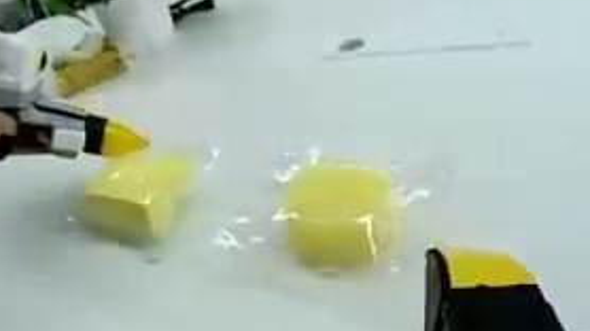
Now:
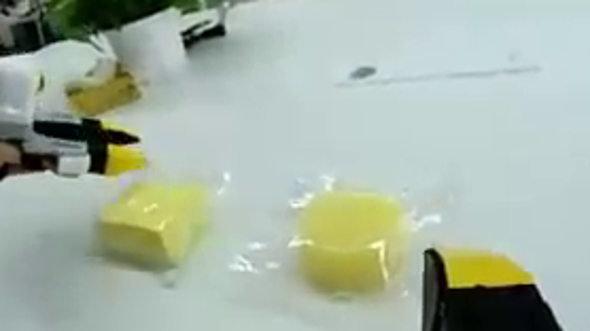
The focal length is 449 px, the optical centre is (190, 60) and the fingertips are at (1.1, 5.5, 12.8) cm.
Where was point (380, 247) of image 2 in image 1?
[368, 221]
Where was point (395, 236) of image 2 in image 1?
[384, 211]
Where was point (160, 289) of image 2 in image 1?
[145, 265]
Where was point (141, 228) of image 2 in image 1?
[124, 201]
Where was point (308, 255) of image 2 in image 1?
[295, 229]
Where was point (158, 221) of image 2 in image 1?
[143, 195]
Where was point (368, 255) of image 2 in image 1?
[355, 229]
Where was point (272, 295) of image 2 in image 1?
[257, 270]
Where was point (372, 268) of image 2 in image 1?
[359, 243]
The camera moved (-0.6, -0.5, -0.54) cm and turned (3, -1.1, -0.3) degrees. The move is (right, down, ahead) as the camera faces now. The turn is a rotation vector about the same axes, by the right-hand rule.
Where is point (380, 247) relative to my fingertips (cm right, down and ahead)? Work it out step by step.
In image 1: (368, 221)
Lens distortion: too large to triangulate
Depth: about 25.0 cm
Right of the camera: about 12.2 cm
Down from the camera: about 11.9 cm
From the fingertips = (right, down, depth) - fingertips = (12.2, 11.9, 25.0) - (1.1, 5.5, 12.8) = (11.1, 6.4, 12.2) cm
Would the fingertips close on that exact spot? no
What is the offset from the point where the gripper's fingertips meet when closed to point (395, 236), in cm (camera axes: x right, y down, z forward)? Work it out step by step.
In image 1: (384, 211)
Lens distortion: too large to triangulate
Depth: about 25.5 cm
Right of the camera: about 13.4 cm
Down from the camera: about 11.5 cm
From the fingertips = (right, down, depth) - fingertips = (13.4, 11.5, 25.5) - (1.1, 5.5, 12.8) = (12.3, 6.0, 12.7) cm
Would the fingertips close on that exact spot? no
